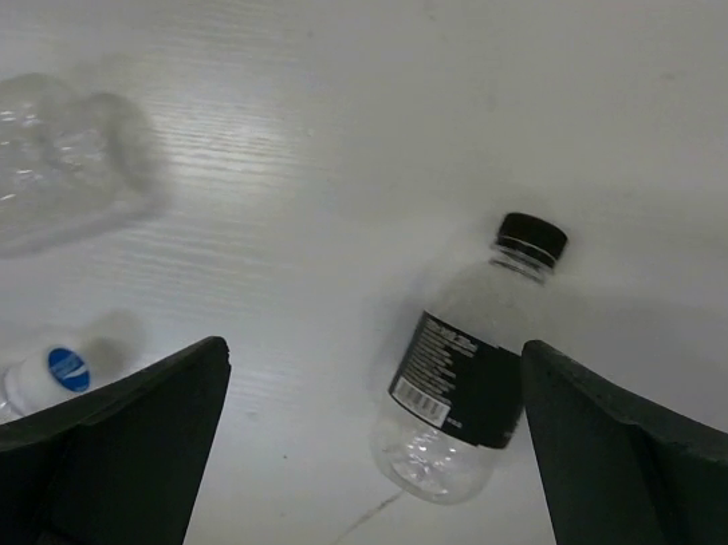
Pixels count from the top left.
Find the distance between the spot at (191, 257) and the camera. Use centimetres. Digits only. 27
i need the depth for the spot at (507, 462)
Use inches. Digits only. 11
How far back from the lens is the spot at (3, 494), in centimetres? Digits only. 7
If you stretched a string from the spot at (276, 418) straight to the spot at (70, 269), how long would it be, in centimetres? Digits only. 13
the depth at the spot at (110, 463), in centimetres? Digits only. 9
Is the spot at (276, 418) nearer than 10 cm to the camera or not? No.
